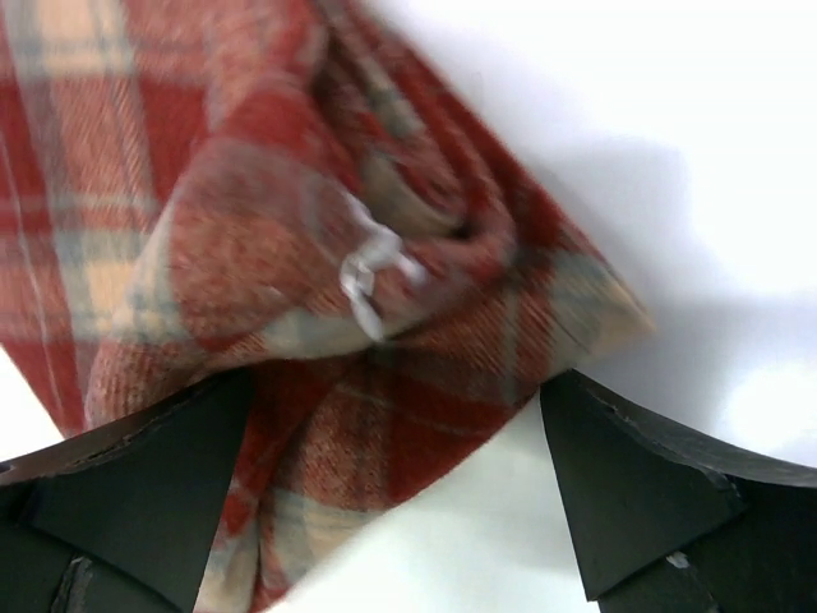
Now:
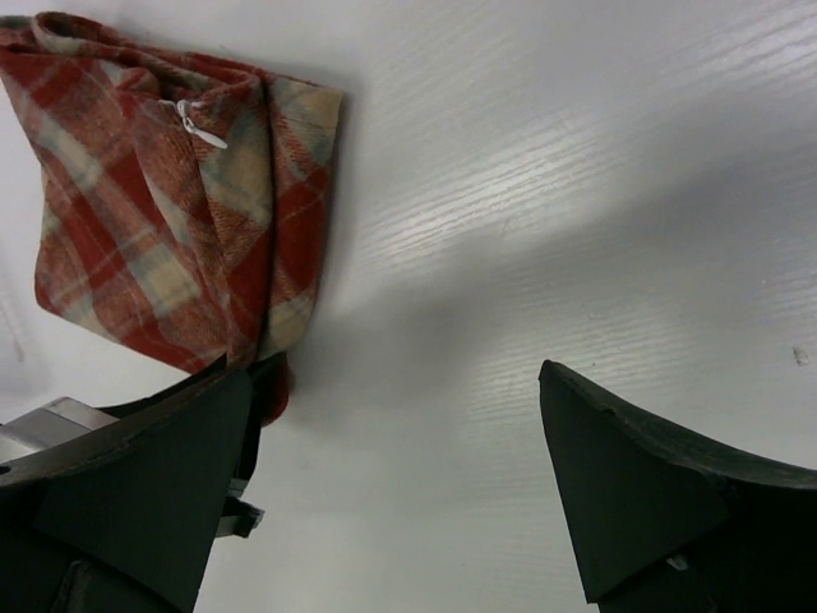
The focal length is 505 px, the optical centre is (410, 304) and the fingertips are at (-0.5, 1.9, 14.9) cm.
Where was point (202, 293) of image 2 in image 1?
[179, 333]
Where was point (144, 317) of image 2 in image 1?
[52, 327]
